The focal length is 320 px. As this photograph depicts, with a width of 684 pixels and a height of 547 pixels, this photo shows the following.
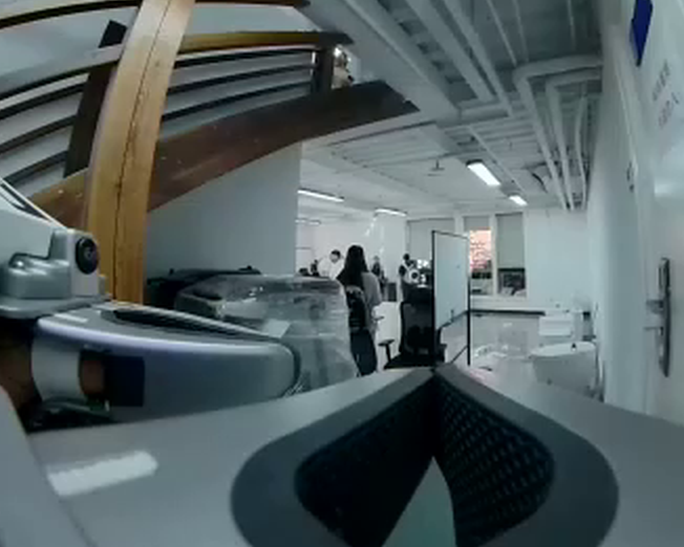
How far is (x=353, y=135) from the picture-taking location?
9.277ft

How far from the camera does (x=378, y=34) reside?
141.1 centimetres

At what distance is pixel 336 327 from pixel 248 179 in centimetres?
175.0

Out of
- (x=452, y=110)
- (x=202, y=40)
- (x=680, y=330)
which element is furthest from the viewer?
(x=452, y=110)

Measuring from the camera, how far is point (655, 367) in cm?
67.5

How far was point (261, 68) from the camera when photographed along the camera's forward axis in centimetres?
263.1

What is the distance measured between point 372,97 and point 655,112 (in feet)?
5.076

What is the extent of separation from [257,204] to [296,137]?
5.012ft

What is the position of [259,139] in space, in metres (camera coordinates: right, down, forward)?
(-0.343, -0.511, 1.209)

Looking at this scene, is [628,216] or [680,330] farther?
[628,216]

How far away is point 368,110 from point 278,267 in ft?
5.748

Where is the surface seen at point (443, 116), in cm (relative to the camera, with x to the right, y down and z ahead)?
(77.4, -126.5, 225.6)

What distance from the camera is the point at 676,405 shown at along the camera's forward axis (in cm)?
49.3

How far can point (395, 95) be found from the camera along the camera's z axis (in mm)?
1959

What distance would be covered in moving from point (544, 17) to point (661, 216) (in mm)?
1494

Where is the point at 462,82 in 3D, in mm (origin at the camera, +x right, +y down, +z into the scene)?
(881, -1491, 2066)

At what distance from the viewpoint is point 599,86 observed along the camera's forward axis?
4.255 ft

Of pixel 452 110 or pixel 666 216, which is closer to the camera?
pixel 666 216

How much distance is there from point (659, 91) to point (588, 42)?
130.9 cm

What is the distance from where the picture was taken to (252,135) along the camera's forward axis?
1.188 m

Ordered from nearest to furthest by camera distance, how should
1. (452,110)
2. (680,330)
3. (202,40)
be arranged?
(680,330), (202,40), (452,110)

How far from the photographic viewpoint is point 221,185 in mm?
2504

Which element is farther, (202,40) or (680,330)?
(202,40)
